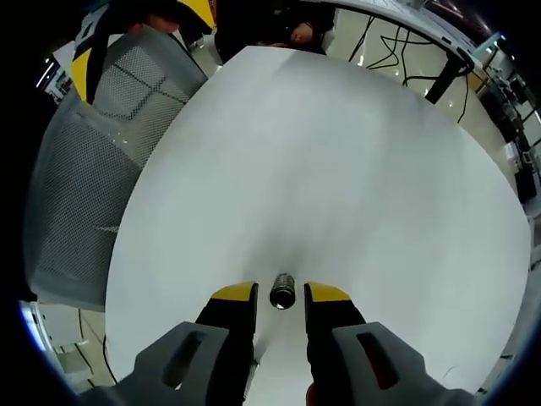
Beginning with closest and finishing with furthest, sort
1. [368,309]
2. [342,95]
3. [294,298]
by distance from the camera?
[294,298] → [368,309] → [342,95]

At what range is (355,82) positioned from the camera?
206 mm

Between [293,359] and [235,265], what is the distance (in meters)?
0.113

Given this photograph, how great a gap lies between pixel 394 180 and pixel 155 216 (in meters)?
0.269

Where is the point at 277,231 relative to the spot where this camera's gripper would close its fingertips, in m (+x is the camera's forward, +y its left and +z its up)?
(0.034, 0.004, 0.040)

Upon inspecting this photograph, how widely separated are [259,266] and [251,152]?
0.113m

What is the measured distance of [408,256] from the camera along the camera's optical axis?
144 millimetres

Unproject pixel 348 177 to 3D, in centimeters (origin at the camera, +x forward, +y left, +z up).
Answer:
(16.8, -7.2, 3.0)

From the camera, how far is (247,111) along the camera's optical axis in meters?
0.197

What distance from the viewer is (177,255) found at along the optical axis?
0.519ft

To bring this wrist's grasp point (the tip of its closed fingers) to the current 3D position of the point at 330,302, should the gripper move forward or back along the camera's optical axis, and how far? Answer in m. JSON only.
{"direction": "back", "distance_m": 0.046}

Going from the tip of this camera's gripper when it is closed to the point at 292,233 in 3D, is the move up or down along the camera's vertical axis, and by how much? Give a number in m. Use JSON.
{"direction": "up", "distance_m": 0.038}

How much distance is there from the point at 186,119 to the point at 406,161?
0.289m

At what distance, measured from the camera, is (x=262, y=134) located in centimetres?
18.6

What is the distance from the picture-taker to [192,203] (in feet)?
0.560

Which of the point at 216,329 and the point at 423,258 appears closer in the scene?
the point at 216,329

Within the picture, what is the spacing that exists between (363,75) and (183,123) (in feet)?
0.954

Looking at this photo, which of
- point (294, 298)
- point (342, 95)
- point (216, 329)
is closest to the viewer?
point (216, 329)

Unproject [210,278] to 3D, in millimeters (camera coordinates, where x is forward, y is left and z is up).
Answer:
(151, 63, -68)

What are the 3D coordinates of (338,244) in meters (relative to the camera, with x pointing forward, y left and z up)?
(0.153, -0.055, -0.034)

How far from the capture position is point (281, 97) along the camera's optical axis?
20.0 cm

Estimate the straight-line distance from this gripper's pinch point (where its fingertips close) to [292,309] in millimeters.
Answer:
35

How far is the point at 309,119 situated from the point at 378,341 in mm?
209

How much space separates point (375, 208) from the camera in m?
0.159

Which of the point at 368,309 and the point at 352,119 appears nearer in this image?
the point at 368,309

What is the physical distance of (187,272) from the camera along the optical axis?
0.504 ft

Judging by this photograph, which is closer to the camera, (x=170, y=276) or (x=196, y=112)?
(x=170, y=276)
